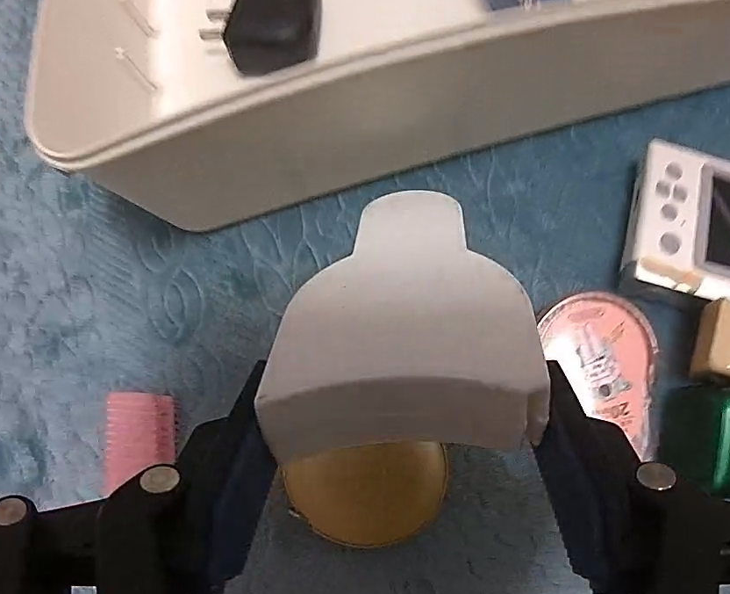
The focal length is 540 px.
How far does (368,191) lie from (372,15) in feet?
0.285

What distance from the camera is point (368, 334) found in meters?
0.095

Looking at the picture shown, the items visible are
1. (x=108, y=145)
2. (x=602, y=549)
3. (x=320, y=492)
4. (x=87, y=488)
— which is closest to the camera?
(x=602, y=549)

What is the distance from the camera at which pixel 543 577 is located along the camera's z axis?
165mm

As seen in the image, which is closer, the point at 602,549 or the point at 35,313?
the point at 602,549

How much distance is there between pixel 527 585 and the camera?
16.5 centimetres

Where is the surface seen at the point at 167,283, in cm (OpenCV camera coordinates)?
(-7.8, -0.4, 20.3)

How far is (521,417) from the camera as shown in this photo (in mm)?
94

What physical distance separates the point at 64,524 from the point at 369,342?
0.062 metres

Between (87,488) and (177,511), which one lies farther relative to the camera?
(87,488)

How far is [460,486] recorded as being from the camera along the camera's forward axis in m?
0.176

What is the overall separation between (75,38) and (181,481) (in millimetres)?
160

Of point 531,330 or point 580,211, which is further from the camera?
point 580,211

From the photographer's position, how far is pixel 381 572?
17.2 centimetres

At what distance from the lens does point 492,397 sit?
93mm

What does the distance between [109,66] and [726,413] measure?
24.9 centimetres

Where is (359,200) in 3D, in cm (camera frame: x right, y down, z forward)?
(-0.2, -3.6, 20.2)

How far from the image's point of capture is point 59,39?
14.4 cm

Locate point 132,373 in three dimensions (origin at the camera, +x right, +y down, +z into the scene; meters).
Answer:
(-0.091, 0.032, 0.197)

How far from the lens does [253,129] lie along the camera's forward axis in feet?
0.447

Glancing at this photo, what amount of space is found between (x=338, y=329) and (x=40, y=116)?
0.111m

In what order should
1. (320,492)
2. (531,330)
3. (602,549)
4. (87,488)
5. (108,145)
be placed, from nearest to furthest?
(602,549), (531,330), (108,145), (320,492), (87,488)

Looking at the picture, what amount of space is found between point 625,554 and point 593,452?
22mm
